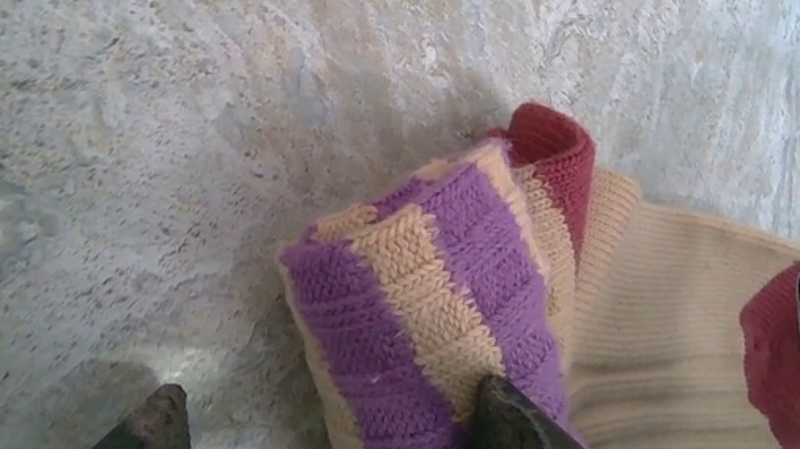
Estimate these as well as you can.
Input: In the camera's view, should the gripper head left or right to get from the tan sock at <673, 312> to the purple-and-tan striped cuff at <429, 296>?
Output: left
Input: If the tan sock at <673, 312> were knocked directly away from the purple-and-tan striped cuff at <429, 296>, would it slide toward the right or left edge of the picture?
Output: right
